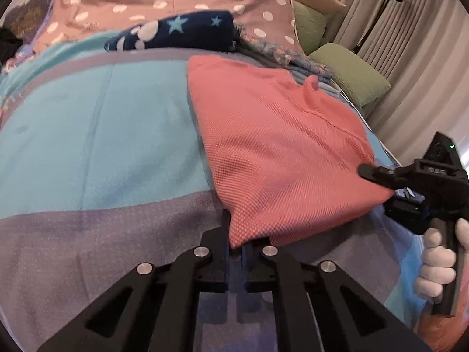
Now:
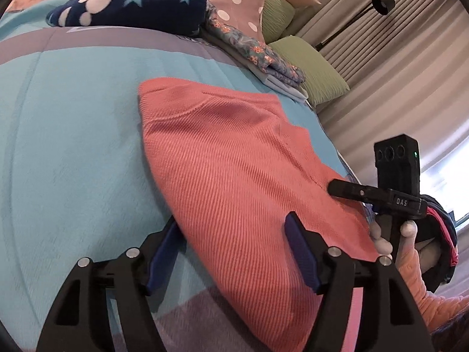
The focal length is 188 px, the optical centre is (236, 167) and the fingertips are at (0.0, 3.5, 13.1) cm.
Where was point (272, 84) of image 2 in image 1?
[297, 78]
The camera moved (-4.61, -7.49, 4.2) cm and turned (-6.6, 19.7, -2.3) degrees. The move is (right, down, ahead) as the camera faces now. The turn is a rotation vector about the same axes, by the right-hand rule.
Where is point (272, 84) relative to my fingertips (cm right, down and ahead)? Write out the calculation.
Same point in image 1: (297, 78)
Lens distortion: too large to triangulate
Depth by eye ≈ 31.2 cm
Right of the camera ≈ 6.6 cm
Down from the camera ≈ -15.0 cm
From the fingertips = (right, down, depth) - fingertips = (6.6, -15.0, 31.2) - (0.0, 3.5, 13.1) = (6.6, -18.5, 18.1) cm
Would closing now pinch that exact spot? no
